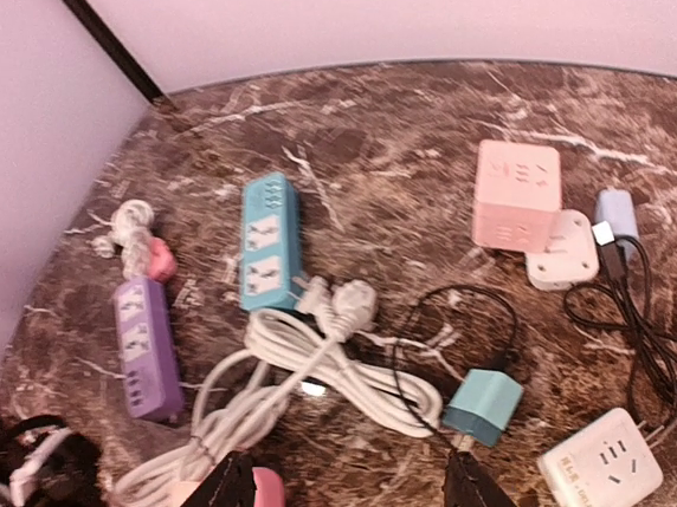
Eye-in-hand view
If the white plug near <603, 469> slid straight away from the gripper, which way would it move across this image, right or left? right
If this image were rotated 180 degrees, which side of the gripper would the white plug be on, left or right? left
If the picture were rotated 90 degrees clockwise, would the purple power strip appear below or above the pale pink charger block near <518, 186>? above
Suppose an object were set at the exact midpoint of the pale pink charger block near <518, 186> and the purple power strip. Would it show up right of the pale pink charger block near <518, 186> in the image? no
A caption banner slides in from one edge of the photo. From which edge, bottom or top, must it come to cover the pale pink charger block near <518, 186> before the purple power strip? top
If the image is revealed gradually from the bottom up, which of the pale pink charger block near <518, 186> or the purple power strip appears first? the purple power strip
